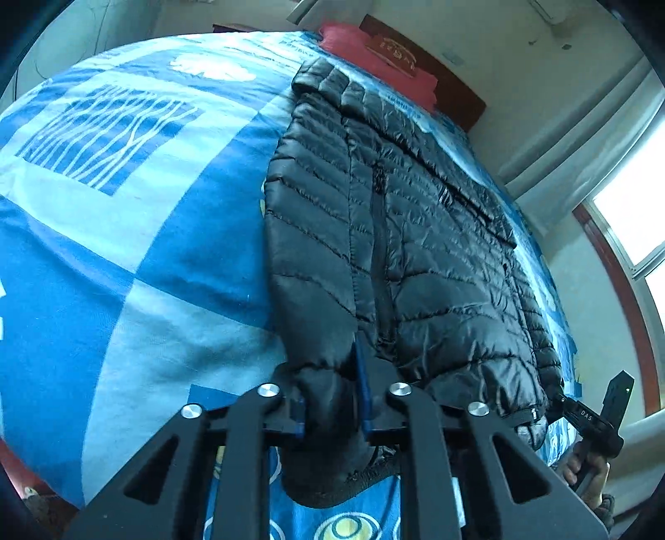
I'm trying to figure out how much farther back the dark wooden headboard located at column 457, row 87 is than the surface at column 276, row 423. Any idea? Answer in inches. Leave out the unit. 50.3
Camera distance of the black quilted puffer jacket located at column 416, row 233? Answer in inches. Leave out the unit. 8.5
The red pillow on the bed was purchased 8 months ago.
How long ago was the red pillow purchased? 8 months ago
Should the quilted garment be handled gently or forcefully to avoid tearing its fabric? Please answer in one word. Gently
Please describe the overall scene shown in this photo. A black quilted garment lies on a bed with a blue and white patterned cover, and a black gripper is positioned at its near end. A red pillow rests against a wooden headboard at the far end of the bed. On the right, a hand holds another black device near a bright window with light-coloured curtains.
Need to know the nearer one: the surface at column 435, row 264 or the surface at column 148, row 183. surface at column 148, row 183
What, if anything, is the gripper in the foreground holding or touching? The black quilted garment
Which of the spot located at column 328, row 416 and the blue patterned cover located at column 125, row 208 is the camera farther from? blue patterned cover
